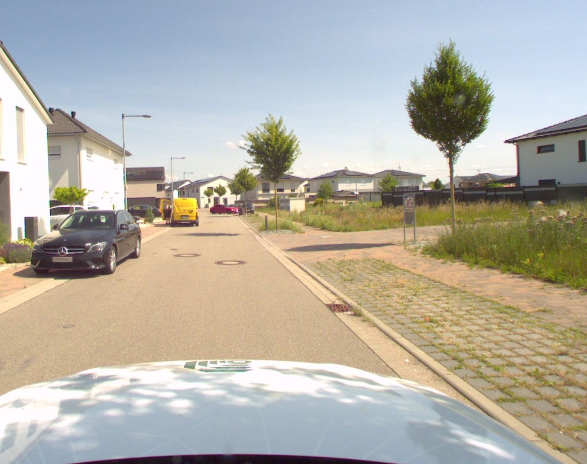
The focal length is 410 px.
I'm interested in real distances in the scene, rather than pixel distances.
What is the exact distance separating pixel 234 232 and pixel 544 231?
15942 millimetres

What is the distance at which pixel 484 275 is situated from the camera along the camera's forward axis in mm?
8395

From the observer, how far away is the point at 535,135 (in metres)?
41.3

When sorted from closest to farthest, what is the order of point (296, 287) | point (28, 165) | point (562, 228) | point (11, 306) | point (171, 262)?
1. point (11, 306)
2. point (296, 287)
3. point (562, 228)
4. point (171, 262)
5. point (28, 165)

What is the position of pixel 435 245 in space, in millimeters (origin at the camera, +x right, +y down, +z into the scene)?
(3480, 314, 11684)

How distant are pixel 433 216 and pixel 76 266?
60.6 feet

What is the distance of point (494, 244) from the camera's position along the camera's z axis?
9634 mm

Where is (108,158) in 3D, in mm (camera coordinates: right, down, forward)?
(-13911, -5374, 28567)

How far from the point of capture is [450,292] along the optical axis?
23.1ft

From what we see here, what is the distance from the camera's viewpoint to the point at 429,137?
1422 cm

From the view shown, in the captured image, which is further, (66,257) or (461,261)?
(461,261)

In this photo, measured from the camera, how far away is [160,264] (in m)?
10.2

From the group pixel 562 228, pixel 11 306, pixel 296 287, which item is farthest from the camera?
pixel 562 228

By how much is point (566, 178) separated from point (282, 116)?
2953cm

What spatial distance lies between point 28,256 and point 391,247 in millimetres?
10438

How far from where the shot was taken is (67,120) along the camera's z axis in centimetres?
2424

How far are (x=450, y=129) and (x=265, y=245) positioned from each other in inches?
275

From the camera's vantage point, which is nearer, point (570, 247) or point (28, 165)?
point (570, 247)

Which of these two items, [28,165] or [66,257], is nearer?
[66,257]

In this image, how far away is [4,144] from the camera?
13596 mm

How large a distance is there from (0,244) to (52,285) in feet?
16.8

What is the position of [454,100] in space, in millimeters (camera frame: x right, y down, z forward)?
(4569, -3881, 13223)

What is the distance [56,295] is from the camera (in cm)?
656
